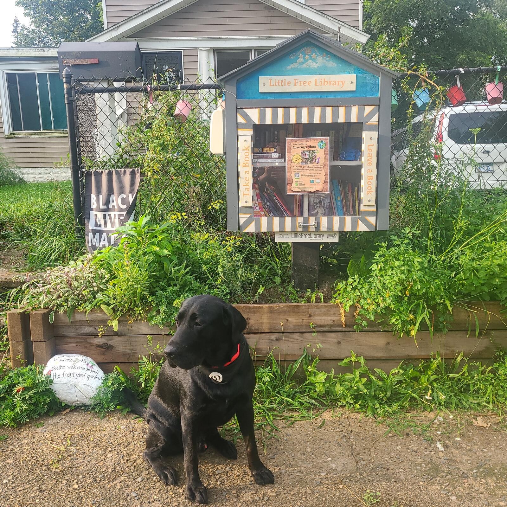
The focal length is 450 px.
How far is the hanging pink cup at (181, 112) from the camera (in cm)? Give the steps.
Opposite edges: (186, 100), (180, 121)
Real span: about 21.1 cm
Span in pixels = sqrt((186 - 180)^2 + (121 - 100)^2) = 22 px
Distance from the camera = focal length * real span / span in pixels = 450 * 21.1 / 22 = 431.6 cm
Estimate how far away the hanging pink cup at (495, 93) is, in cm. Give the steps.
Opposite edges: (494, 82), (494, 104)
Real span: about 21.6 cm
Span in pixels = 104 - 82 = 22 px
Distance from the camera = focal length * real span / span in pixels = 450 * 21.6 / 22 = 441.8 cm
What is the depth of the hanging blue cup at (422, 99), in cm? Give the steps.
Opposite edges: (422, 88), (422, 110)
Real span: about 20.8 cm
Span in pixels = 110 - 88 = 22 px
Distance from the camera = focal length * real span / span in pixels = 450 * 20.8 / 22 = 425.5 cm
